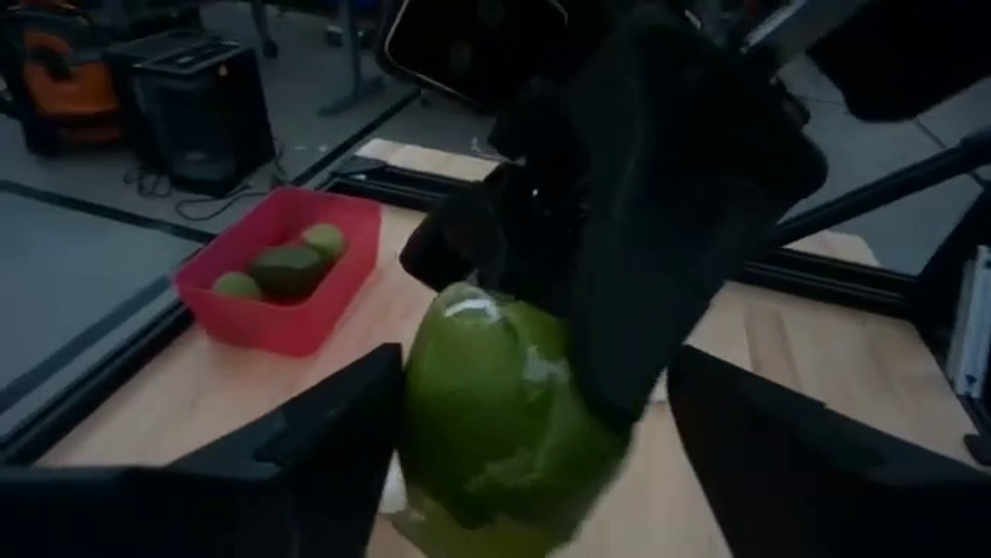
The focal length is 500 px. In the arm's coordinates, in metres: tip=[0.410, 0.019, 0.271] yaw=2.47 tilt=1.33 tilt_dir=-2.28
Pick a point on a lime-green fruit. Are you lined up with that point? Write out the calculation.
Lime-green fruit: at (511, 456)
Going straight down, the gripper lands at: (545, 371)
Offset right in the image ≈ -0.008 m
Offset up in the image ≈ -0.027 m
Image right, in the arm's axes = (cos(yaw), sin(yaw)) = (cos(2.47), sin(2.47)) = (-0.783, 0.622)
Image up, in the arm's axes = (-sin(yaw), cos(yaw)) = (-0.622, -0.783)
Move = offset right × image right + offset up × image up = -0.008 × (-0.783, 0.622) + (-0.027) × (-0.622, -0.783) = (0.023, 0.016) m
Target = tip + move = (0.410, 0.019) + (0.023, 0.016) = (0.433, 0.035) m
Length of the move = √(0.023² + 0.016²) = 0.028 m
Lined up (within 0.02 m)? 0.028 ≥ 0.02, so no
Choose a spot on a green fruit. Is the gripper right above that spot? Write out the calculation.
Green fruit: at (236, 285)
Going straight down, the gripper lands at: (545, 371)
Offset right in the image ≈ -0.219 m
Offset up in the image ≈ 0.281 m
Image right, in the arm's axes = (cos(yaw), sin(yaw)) = (cos(2.47), sin(2.47)) = (-0.783, 0.622)
Image up, in the arm's axes = (-sin(yaw), cos(yaw)) = (-0.622, -0.783)
Move = offset right × image right + offset up × image up = -0.219 × (-0.783, 0.622) + 0.281 × (-0.622, -0.783) = (-0.003, -0.356) m
Target = tip + move = (0.410, 0.019) + (-0.003, -0.356) = (0.407, -0.337) m
Length of the move = √((-0.003)² + (-0.356)²) = 0.356 m
Lined up (within 0.02 m)? 0.356 ≥ 0.02, so no
